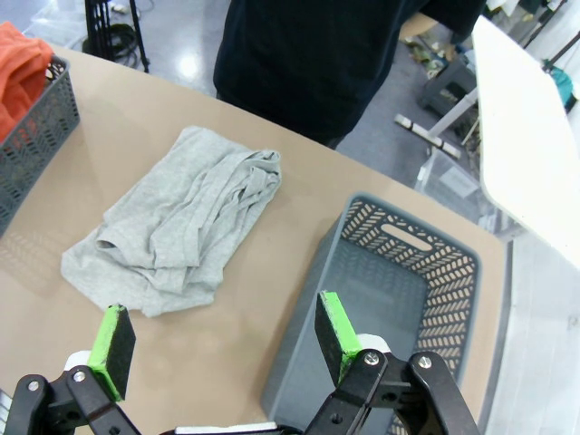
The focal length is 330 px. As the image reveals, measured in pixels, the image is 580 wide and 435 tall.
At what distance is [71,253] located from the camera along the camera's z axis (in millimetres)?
378

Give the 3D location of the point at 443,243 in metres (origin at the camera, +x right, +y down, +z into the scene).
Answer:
(0.215, 0.024, 0.427)

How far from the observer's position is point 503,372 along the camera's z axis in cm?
139.8

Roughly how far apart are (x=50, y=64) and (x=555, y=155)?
55.55 inches

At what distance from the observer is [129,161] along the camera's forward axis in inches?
18.70

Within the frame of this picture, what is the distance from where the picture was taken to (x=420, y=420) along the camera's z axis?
86mm

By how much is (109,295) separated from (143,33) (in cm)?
200.1

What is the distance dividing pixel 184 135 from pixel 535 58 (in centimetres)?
270.6

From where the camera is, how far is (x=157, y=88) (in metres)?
0.54

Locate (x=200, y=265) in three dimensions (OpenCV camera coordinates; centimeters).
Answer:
(-11.5, 5.2, 41.9)

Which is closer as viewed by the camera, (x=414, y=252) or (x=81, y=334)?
(x=81, y=334)

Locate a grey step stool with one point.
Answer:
(454,85)

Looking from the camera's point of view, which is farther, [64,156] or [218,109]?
[218,109]

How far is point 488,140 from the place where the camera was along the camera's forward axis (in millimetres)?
748

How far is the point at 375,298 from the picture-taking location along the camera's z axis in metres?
0.49

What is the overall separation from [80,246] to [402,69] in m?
2.47

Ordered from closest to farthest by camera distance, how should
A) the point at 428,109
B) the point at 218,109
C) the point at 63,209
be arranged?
1. the point at 63,209
2. the point at 218,109
3. the point at 428,109

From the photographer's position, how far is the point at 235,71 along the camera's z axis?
2.037ft
